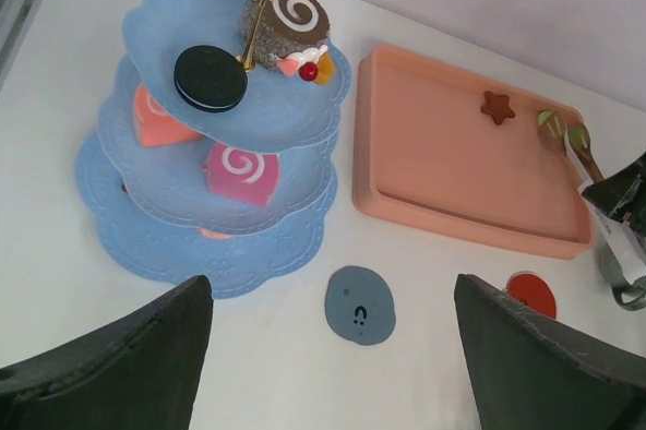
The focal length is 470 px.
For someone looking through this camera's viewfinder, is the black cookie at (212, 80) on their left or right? left
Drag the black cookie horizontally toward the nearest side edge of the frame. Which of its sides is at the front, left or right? left
